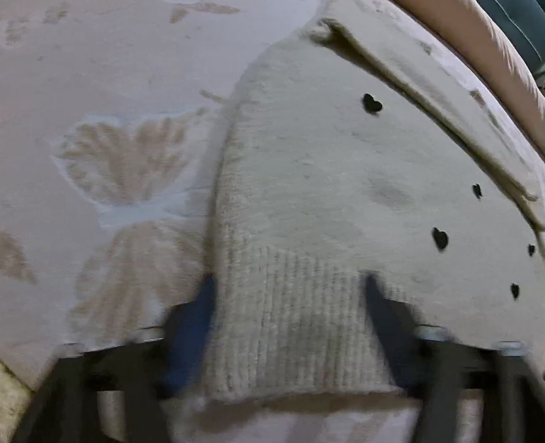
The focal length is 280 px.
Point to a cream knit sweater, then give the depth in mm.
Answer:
(337, 175), 170 mm

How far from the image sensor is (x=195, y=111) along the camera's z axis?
15.4 cm

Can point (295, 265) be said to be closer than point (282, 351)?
No

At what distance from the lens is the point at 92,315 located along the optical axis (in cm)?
9.9

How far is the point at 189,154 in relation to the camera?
0.466ft

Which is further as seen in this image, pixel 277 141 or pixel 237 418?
pixel 277 141

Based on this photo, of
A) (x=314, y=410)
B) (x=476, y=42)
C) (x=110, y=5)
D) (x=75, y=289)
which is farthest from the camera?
(x=476, y=42)

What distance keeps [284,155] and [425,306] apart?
5.23 inches

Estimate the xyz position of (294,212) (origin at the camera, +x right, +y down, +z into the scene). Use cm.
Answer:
(1.1, -0.5, 14.5)

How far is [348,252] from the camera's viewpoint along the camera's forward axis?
148 millimetres

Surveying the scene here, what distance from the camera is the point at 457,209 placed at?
22.2cm

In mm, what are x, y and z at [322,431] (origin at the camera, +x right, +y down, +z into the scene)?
(24, 111, 117)

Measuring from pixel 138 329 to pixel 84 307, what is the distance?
26 millimetres

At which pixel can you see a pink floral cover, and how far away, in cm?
[85,84], 12.8 cm

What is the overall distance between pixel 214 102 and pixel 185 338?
137mm

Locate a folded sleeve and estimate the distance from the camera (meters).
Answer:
[429, 93], 0.278 meters

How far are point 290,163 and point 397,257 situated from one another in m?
0.089

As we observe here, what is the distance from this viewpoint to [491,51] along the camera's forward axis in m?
0.537

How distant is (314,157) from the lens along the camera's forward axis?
168mm

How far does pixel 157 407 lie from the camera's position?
0.050 metres
